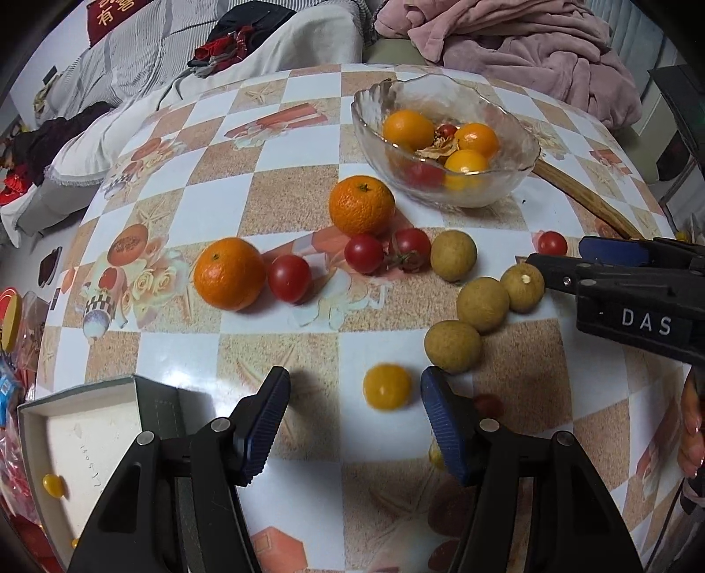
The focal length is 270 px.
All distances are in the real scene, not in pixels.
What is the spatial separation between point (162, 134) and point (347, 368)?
0.364 meters

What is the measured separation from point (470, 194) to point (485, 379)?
0.327ft

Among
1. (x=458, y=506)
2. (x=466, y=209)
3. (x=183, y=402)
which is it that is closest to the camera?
(x=458, y=506)

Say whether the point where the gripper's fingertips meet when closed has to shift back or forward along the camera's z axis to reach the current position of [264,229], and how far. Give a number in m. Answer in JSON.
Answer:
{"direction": "forward", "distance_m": 0.031}

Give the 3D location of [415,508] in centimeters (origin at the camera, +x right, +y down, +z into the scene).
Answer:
(2.9, 9.8, 9.9)

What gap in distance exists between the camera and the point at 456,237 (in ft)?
0.419

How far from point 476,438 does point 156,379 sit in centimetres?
16.5

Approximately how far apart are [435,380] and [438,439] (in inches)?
0.99

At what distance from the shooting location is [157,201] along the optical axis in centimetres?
18.3

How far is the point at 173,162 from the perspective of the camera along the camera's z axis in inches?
8.04

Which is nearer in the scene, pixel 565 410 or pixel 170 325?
pixel 565 410

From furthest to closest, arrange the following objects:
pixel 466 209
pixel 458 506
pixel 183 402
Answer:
pixel 466 209, pixel 183 402, pixel 458 506

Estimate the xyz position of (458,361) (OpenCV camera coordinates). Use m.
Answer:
(0.044, 0.026, 0.109)

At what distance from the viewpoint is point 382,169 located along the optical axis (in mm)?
148

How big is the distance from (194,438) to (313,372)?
6.9cm

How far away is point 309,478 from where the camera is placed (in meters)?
0.107

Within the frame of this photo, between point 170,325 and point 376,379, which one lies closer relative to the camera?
point 376,379

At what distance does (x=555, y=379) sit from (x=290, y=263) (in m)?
0.158

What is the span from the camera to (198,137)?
219 mm

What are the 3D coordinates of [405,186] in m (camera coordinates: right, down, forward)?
(0.030, -0.068, 0.149)

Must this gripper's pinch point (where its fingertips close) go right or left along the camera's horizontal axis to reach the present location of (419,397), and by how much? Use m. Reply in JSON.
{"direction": "right", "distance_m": 0.031}

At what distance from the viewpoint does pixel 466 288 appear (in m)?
0.123

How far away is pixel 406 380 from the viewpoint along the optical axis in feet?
0.373

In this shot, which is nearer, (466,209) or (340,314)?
(340,314)

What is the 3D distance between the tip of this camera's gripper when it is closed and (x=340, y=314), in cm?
3.0

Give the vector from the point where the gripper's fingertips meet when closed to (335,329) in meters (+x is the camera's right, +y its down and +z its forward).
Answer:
(-0.010, -0.020, 0.005)

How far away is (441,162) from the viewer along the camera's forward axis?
0.156 m
